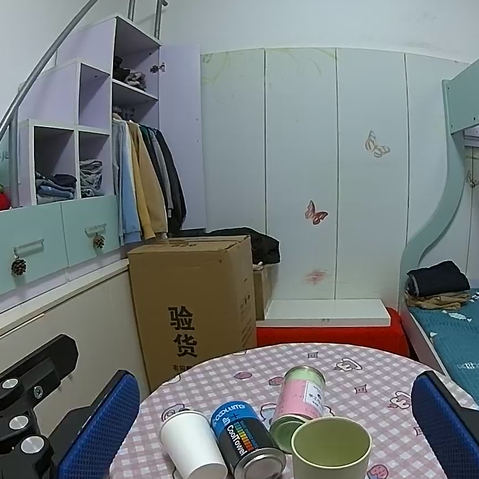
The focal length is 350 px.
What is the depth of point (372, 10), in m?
1.491
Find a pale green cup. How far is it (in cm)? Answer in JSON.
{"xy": [330, 447], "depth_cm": 33.9}
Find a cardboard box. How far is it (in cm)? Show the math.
Pixel: (262, 274)
Endpoints: (257, 320), (264, 265)
Apparent size = sqrt((264 - 257)^2 + (320 - 265)^2) = 55 px
Actual size ≈ 26.9 cm
Distance = focal length * actual size / apparent size = 350 * 26.9 / 55 = 171.2 cm
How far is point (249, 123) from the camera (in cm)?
175.9
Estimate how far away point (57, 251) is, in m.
1.016
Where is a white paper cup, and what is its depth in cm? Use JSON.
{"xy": [188, 440], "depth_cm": 37.3}
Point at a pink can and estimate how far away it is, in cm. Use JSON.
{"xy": [299, 404], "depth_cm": 42.9}
